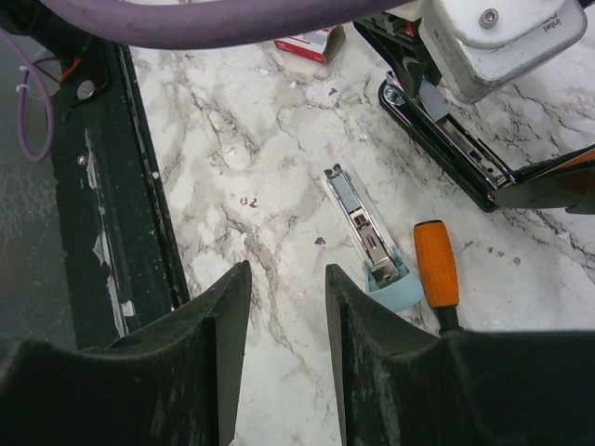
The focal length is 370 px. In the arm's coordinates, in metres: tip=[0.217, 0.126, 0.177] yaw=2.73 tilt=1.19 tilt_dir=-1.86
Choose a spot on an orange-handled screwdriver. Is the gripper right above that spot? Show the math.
Orange-handled screwdriver: at (437, 265)
Where the gripper would land: (356, 305)
Offset right in the image ~ 0.066 m
Offset up in the image ~ 0.024 m
Image right, in the arm's axes = (cos(yaw), sin(yaw)) = (cos(2.73), sin(2.73)) = (-0.916, 0.400)
Image up, in the arm's axes = (-sin(yaw), cos(yaw)) = (-0.400, -0.916)
Move = offset right * image right + offset up * image up = 0.066 * (-0.916, 0.400) + 0.024 * (-0.400, -0.916) = (-0.070, 0.004) m
New position = tip + move = (0.217, 0.126) + (-0.070, 0.004) = (0.147, 0.130) m
Distance to move = sqrt((-0.070)**2 + 0.004**2) = 0.070 m
Lined up (within 0.02 m)? 0.070 >= 0.02, so no
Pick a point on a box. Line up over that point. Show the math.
Box: at (317, 45)
Where the gripper would land: (356, 305)
Offset right in the image ~ -0.019 m
Offset up in the image ~ 0.250 m
Image right, in the arm's axes = (cos(yaw), sin(yaw)) = (cos(2.73), sin(2.73)) = (-0.916, 0.400)
Image up, in the arm's axes = (-sin(yaw), cos(yaw)) = (-0.400, -0.916)
Move = offset right * image right + offset up * image up = -0.019 * (-0.916, 0.400) + 0.250 * (-0.400, -0.916) = (-0.083, -0.237) m
New position = tip + move = (0.217, 0.126) + (-0.083, -0.237) = (0.134, -0.111) m
Distance to move = sqrt((-0.083)**2 + (-0.237)**2) = 0.251 m
Lined up to begin with (within 0.02 m)? 0.251 >= 0.02, so no
